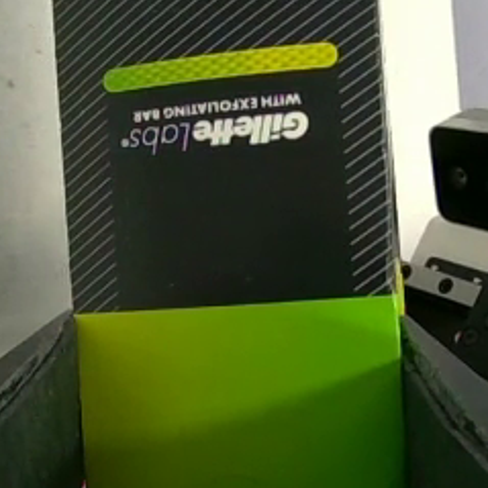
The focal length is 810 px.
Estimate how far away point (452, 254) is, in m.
0.312
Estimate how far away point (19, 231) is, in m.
0.285
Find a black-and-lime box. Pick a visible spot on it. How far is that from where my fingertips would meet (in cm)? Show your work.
Where the fingertips would meet: pixel (246, 326), depth ≈ 14.9 cm
Black-and-lime box: pixel (229, 209), depth ≈ 12.5 cm
Forward = object depth − fingertip depth = 12.5 − 14.9 = -2.4 cm
Right of the fingertips ≈ -0.2 cm
Down from the fingertips ≈ -2.1 cm
Total distance = √(forward² + right² + down²) = √((-2.4)² + (-0.2)² + (-2.1)²) = 3.2 cm
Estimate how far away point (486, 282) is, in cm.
28.2
